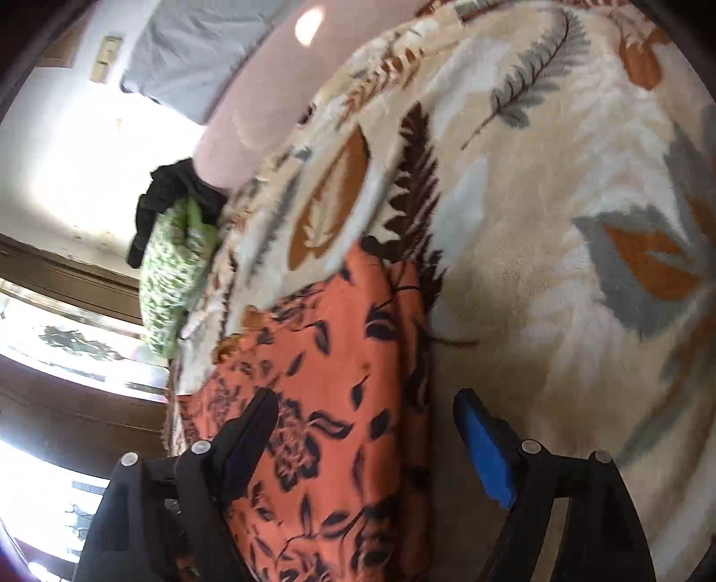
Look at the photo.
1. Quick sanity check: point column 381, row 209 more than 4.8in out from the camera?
Yes
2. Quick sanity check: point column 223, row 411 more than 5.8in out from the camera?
Yes
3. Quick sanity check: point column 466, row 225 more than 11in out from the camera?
No
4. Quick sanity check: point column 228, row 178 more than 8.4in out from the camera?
Yes
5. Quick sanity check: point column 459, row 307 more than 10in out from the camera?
No
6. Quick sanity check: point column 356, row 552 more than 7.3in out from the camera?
No
